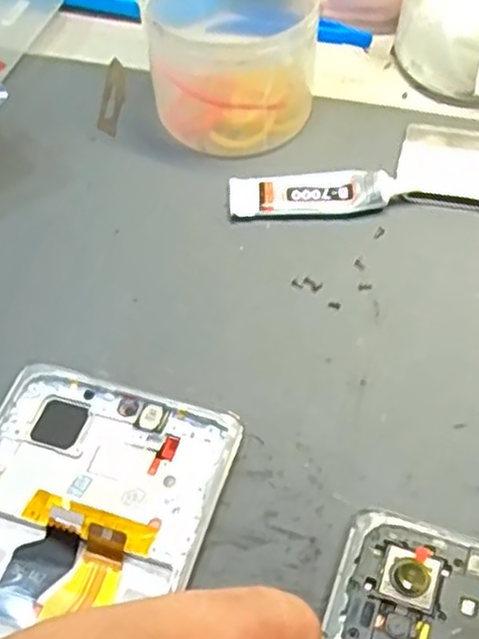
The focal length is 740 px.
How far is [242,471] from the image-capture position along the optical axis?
212 mm

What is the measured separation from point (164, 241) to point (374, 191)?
0.253ft

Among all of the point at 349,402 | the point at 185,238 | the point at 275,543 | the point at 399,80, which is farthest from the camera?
the point at 399,80

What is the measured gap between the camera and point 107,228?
0.27 meters

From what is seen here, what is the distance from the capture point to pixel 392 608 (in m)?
0.18

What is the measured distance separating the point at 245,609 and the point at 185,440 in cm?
9.3

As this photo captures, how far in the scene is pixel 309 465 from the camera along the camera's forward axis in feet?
0.70

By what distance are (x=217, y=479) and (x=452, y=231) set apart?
129 mm

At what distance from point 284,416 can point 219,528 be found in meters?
0.04

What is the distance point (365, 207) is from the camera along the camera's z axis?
269mm

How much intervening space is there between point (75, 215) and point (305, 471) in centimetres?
12.9

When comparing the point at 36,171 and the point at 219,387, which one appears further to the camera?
the point at 36,171

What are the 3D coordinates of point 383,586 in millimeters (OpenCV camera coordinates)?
(37, 69, 183)

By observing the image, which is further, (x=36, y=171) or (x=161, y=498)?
(x=36, y=171)

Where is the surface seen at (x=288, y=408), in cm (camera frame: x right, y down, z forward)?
(1.5, 2.7, 22.4)

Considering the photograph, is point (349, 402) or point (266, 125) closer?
point (349, 402)

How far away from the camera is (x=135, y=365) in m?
0.23

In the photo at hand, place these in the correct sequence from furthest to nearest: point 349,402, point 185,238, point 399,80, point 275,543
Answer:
1. point 399,80
2. point 185,238
3. point 349,402
4. point 275,543

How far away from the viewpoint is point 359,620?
0.18 m

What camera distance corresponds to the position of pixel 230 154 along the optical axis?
296mm

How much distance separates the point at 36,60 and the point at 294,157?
12.8cm

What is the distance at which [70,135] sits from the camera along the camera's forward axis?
30.3 cm

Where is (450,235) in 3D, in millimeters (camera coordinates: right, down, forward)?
(76, -30, 266)
